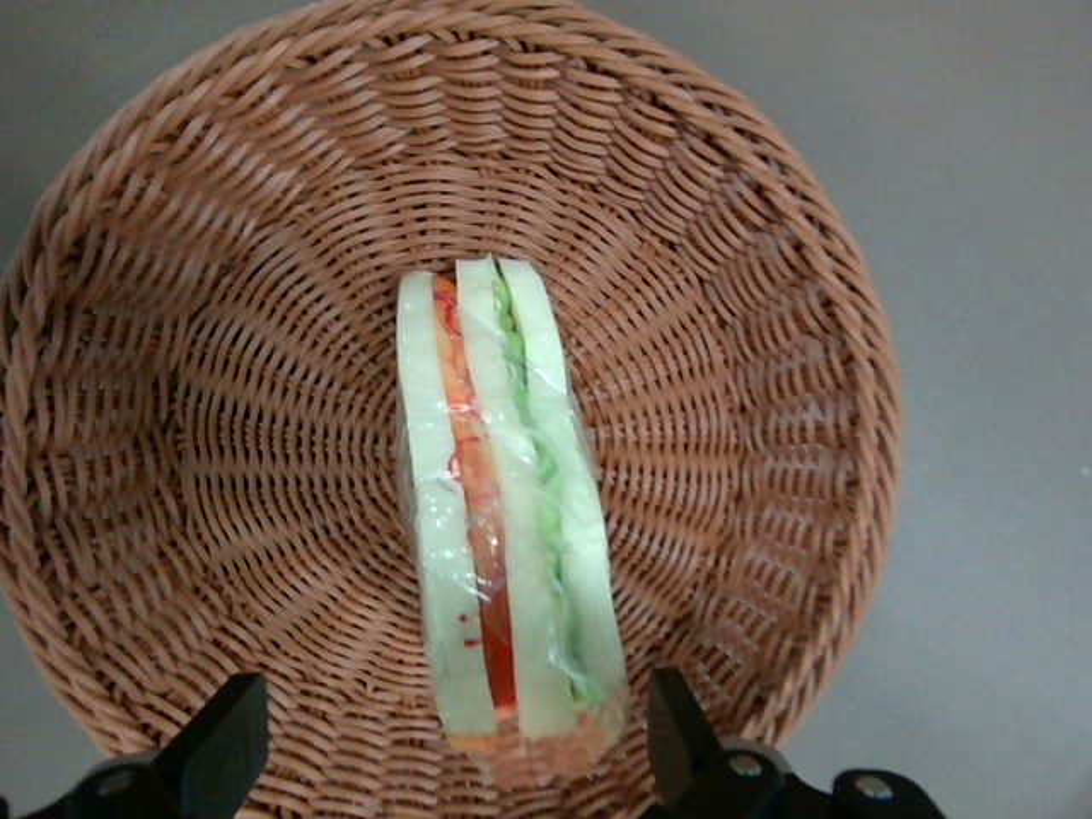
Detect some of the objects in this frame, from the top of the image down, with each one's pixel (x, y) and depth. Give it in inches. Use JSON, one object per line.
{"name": "brown wicker basket", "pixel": [198, 482], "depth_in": 9.8}
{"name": "wrapped sandwich", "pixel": [504, 512], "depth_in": 6.5}

